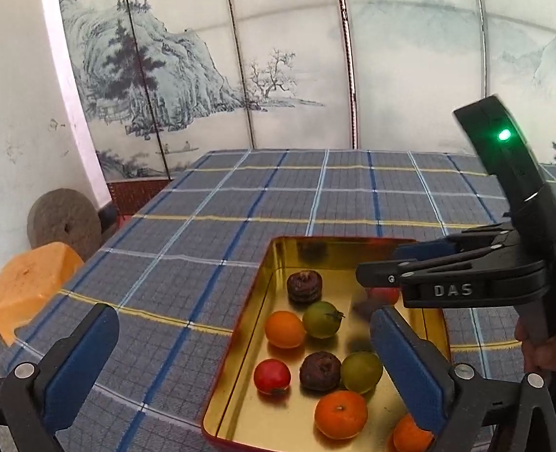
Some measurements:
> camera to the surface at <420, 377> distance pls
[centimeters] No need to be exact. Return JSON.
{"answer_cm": 7}
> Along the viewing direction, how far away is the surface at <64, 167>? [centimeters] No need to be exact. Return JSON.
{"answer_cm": 138}
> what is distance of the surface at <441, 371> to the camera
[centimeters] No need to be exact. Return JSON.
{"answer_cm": 7}
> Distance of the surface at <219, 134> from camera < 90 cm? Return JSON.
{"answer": false}
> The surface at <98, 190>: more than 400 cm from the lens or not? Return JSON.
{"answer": false}
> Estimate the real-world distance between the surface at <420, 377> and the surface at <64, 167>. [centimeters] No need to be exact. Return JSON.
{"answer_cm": 186}
